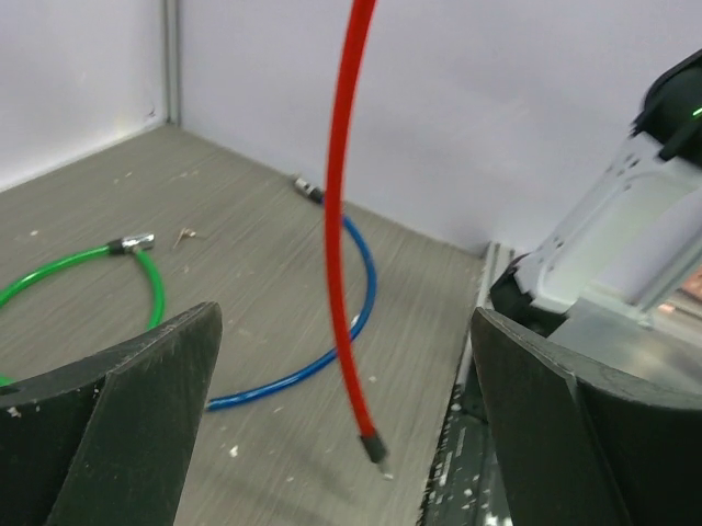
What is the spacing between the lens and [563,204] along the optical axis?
759 mm

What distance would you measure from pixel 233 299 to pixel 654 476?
55.8 cm

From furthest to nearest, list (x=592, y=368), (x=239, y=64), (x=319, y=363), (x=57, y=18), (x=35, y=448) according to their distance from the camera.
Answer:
(x=239, y=64), (x=57, y=18), (x=319, y=363), (x=592, y=368), (x=35, y=448)

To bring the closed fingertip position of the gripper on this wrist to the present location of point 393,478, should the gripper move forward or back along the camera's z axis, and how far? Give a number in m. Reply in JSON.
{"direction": "forward", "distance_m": 0.301}

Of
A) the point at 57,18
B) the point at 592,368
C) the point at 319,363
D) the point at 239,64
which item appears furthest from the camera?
the point at 239,64

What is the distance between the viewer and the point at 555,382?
0.090 meters

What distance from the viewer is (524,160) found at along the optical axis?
74.2 cm

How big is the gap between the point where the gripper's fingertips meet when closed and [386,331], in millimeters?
463

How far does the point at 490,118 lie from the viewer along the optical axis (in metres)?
0.723

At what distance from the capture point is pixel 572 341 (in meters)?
0.680

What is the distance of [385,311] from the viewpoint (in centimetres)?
63.3

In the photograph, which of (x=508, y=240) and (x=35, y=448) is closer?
(x=35, y=448)

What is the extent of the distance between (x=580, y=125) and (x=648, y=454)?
743mm

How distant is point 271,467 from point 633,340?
63.2 centimetres

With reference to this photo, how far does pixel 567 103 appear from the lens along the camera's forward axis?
2.204 feet

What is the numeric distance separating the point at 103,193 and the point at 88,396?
715 millimetres

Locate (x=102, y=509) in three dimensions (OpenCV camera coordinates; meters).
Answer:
(-0.047, 0.047, 0.081)

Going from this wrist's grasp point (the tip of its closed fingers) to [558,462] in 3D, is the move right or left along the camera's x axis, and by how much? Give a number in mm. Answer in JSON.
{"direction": "right", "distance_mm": 45}

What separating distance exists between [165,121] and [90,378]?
0.979 metres

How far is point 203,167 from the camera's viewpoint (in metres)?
0.808

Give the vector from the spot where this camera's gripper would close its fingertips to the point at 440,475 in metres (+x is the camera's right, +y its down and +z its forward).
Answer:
(0.099, 0.211, 0.314)

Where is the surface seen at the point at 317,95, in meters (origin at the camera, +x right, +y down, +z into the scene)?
(-0.063, -0.318, 0.805)

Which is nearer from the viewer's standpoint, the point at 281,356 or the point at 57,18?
the point at 281,356

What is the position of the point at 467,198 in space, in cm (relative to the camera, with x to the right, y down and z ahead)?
(22.1, -12.5, 81.6)

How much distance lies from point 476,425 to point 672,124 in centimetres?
37.4

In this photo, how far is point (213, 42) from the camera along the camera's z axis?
820 millimetres

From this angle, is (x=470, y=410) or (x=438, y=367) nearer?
(x=470, y=410)
